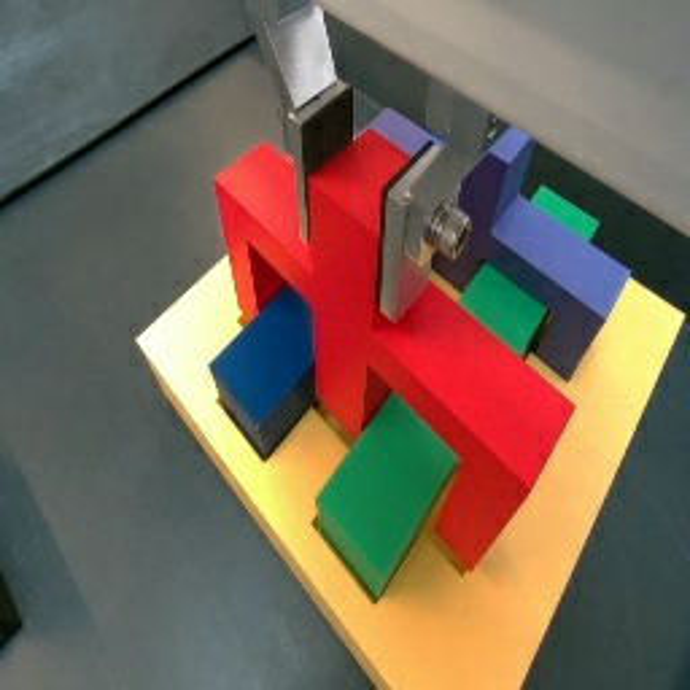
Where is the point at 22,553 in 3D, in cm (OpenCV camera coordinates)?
(-18.5, 9.3, 24.6)

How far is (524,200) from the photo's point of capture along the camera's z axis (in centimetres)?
22.8

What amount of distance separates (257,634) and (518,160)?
0.747 feet

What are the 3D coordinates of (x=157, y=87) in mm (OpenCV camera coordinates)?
(-184, -197, 426)

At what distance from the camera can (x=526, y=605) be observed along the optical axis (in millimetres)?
182

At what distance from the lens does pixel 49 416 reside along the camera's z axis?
283 mm

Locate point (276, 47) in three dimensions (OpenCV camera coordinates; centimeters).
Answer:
(-1.7, -6.2, 11.6)

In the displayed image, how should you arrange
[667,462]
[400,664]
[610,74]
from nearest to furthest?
[610,74] → [400,664] → [667,462]

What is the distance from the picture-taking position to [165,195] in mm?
374

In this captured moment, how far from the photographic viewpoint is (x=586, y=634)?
225 millimetres

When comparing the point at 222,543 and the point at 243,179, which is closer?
the point at 243,179

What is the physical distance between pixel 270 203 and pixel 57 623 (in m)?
0.21

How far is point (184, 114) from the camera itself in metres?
0.42

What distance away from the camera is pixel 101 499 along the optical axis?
0.849 feet

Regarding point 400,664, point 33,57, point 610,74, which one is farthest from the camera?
point 33,57

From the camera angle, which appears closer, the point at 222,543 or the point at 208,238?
the point at 222,543

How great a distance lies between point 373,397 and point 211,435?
3.50 inches

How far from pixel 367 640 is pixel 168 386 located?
0.475 feet

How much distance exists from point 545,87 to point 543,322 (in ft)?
0.59

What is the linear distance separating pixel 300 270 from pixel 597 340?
0.18 m

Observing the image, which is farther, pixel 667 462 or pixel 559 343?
pixel 667 462

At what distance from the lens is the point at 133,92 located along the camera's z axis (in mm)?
415

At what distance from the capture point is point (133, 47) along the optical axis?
1.364 feet
